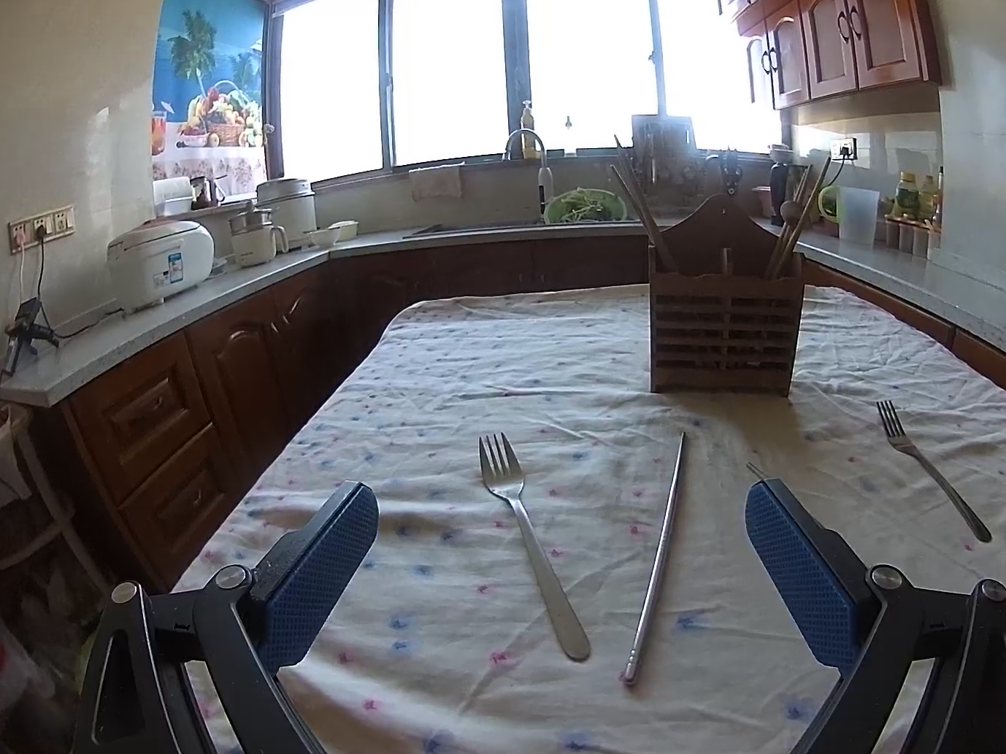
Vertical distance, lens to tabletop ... 19.6 cm
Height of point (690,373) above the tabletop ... 1.7 cm
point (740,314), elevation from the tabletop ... 7.6 cm
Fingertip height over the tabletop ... 11.5 cm
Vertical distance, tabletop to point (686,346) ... 4.4 cm
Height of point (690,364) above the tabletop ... 2.6 cm
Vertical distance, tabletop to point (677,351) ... 4.0 cm
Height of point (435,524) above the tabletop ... 0.0 cm
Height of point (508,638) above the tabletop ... 0.0 cm
